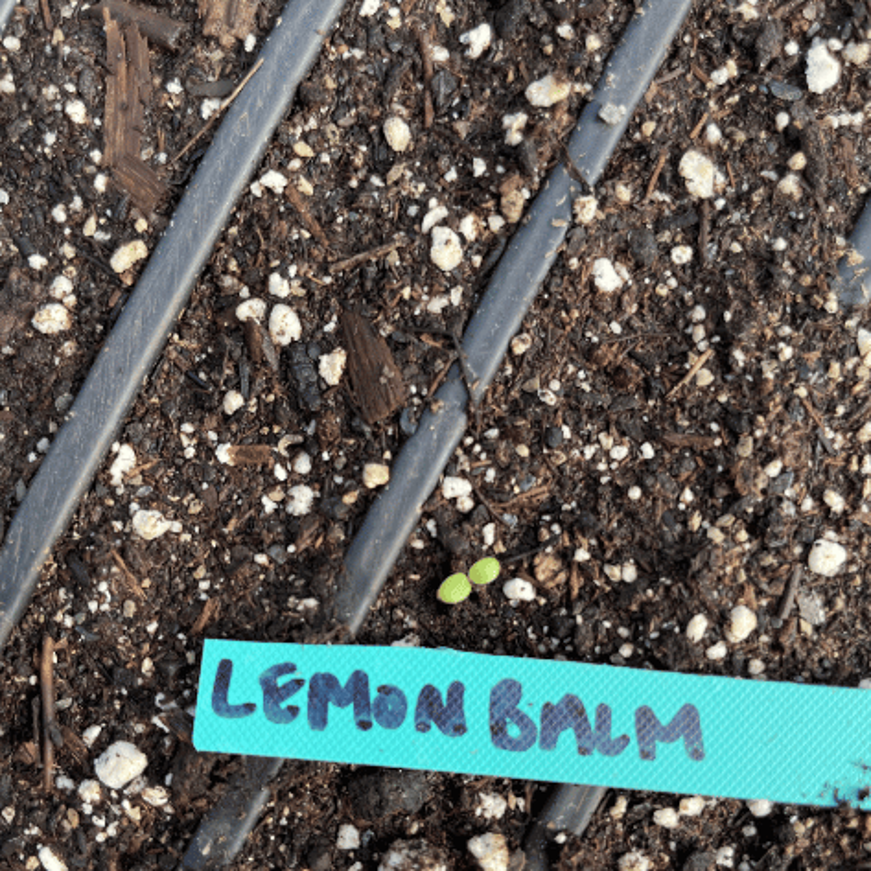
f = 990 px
**Estimate the actual length of the piece of wood debris near (129, 113).**
around 2.9 centimeters

**How wide does the hand have to open to take the piece of wood debris near (129, 113)?**
About 0.6 centimeters across.

**The length of the small twig near (48, 709) is what?**
Looks like 2.2 centimeters.

